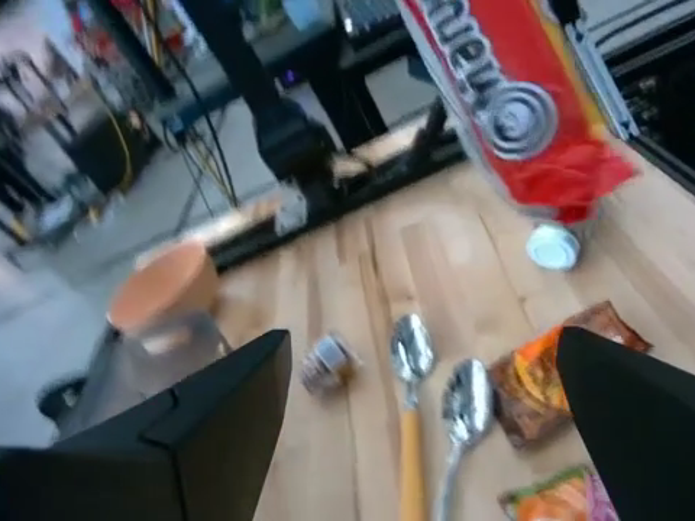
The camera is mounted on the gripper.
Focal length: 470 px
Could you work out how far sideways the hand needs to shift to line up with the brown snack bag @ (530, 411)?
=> Right by 3.9 in
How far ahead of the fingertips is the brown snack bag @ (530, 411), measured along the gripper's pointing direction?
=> 7.5 in
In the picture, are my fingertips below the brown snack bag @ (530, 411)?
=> No
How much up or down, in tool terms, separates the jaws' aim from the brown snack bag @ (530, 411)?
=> Down by 6.5 in
